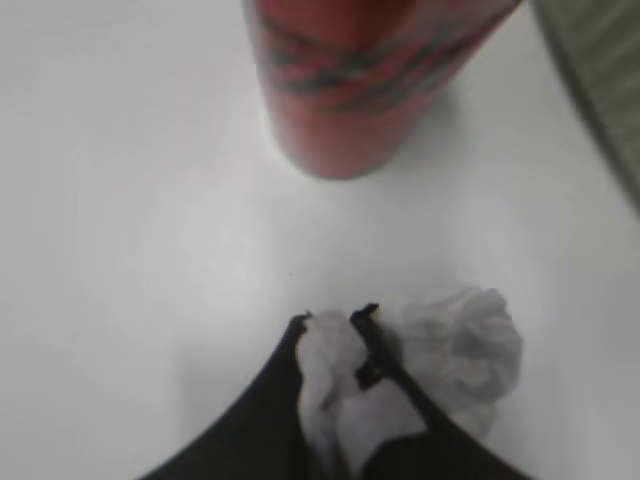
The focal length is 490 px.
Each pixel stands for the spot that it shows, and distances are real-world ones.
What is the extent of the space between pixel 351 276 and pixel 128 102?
104 mm

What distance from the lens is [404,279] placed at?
18.1cm

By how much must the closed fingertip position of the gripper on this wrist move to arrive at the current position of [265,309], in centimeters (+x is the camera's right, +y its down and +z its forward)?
(-2.3, -0.2, 5.8)

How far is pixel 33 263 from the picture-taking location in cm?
17.9

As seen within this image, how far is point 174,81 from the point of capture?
0.600 feet

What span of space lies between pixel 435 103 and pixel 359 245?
0.061 meters

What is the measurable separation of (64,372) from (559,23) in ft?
0.723

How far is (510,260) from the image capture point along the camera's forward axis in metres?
0.182

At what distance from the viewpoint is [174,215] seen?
18.1 cm

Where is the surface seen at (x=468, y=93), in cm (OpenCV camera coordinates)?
(5.5, -5.0, 18.6)

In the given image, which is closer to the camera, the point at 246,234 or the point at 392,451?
the point at 392,451

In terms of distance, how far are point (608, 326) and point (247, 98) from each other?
160 millimetres

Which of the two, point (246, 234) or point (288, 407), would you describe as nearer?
point (288, 407)

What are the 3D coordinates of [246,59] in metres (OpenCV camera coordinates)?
(-0.028, -0.062, 0.184)

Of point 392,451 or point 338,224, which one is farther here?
point 338,224

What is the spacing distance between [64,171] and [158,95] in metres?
0.044

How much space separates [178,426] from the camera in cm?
17.8

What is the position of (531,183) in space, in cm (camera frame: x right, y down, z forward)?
(7.8, -1.6, 18.6)

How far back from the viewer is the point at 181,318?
0.179 m

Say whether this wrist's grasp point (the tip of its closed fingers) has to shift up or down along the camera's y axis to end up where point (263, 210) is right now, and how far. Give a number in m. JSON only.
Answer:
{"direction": "up", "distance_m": 0.038}

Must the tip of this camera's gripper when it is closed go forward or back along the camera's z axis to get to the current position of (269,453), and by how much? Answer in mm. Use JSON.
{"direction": "back", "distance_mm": 54}

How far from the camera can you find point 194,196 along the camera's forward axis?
0.596 feet

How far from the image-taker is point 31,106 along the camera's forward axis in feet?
0.593

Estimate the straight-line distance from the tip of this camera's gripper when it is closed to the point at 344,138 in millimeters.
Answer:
58

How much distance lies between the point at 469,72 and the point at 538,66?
2.6 centimetres
